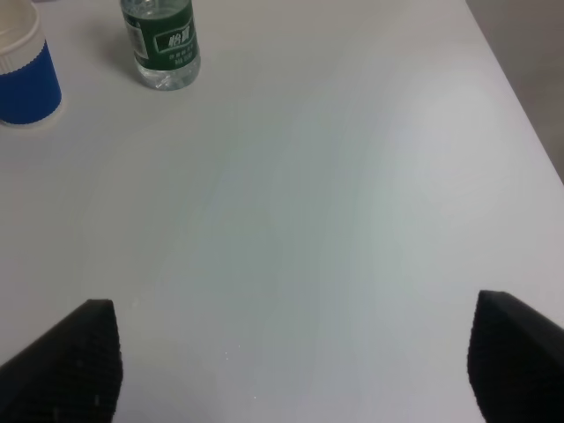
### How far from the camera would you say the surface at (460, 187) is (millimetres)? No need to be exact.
429 mm

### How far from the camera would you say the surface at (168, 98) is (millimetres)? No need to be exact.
473 mm

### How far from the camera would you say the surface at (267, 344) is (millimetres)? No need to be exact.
339 mm

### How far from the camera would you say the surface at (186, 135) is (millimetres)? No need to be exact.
447 mm

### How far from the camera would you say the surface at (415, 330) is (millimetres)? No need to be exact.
350 mm

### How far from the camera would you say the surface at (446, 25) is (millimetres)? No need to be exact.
565 mm

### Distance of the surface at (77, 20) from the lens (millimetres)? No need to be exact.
532 mm

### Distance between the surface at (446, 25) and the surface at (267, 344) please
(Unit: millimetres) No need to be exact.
400 mm

